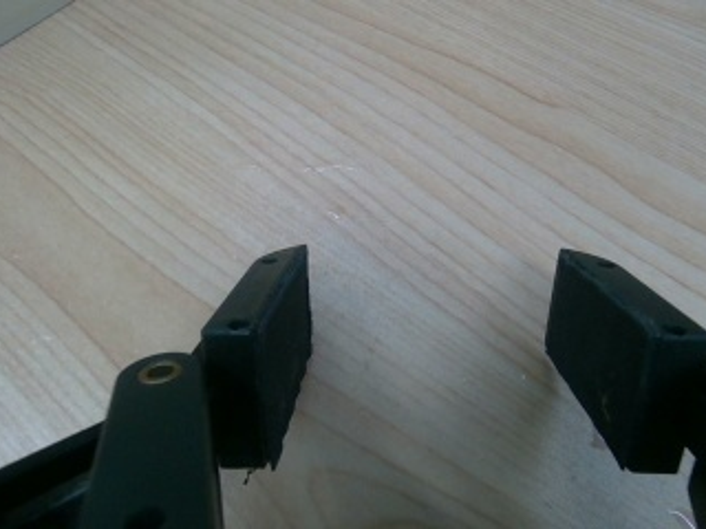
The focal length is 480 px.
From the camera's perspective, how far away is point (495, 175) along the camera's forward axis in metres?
0.14

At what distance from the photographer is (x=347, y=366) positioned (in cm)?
10.7

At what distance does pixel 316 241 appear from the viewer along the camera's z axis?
12.4 centimetres

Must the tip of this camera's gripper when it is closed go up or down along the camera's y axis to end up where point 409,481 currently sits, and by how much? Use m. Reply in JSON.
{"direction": "down", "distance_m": 0.037}

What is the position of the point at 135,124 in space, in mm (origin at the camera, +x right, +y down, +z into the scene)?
(-63, -41, 144)

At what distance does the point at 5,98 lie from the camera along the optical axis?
0.15 metres

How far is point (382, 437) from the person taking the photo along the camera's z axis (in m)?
0.10

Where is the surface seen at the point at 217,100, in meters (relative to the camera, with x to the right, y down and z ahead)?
(-0.041, -0.050, 0.150)

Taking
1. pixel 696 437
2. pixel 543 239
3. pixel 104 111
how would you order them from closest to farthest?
pixel 696 437, pixel 543 239, pixel 104 111

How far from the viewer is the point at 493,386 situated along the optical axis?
10.5 centimetres

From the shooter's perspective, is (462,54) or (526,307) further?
(462,54)

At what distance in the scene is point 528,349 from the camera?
0.11 meters

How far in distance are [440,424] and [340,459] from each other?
2.2cm

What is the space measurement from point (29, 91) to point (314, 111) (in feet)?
0.28

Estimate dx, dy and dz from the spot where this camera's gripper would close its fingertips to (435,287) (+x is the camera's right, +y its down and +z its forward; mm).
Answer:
(4, -1, 6)

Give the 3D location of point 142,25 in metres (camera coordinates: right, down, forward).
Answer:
(-0.072, -0.082, 0.168)

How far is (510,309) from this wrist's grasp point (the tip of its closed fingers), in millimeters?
23

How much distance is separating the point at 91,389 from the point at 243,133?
0.08m

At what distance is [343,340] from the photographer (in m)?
0.11

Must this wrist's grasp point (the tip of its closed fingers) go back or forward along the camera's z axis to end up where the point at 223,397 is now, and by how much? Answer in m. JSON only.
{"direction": "back", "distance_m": 0.043}

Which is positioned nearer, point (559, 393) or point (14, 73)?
point (559, 393)

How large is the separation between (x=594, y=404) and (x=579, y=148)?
92mm

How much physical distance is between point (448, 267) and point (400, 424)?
41 millimetres

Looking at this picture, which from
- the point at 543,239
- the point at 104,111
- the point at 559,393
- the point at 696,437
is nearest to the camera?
the point at 696,437

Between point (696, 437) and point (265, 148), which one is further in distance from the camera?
point (265, 148)

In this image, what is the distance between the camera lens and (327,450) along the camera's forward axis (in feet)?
0.32

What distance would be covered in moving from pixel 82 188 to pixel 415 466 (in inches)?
4.34
